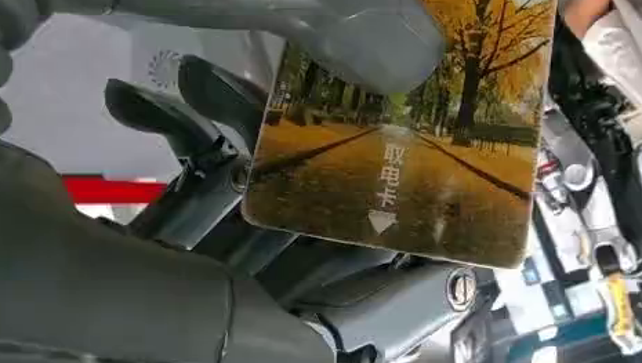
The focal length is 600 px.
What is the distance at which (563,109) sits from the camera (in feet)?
6.060

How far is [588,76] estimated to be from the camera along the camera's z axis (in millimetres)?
1839

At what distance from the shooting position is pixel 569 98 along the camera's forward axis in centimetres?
185.2

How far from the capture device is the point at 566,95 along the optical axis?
1858mm

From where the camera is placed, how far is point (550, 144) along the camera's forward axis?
1771mm
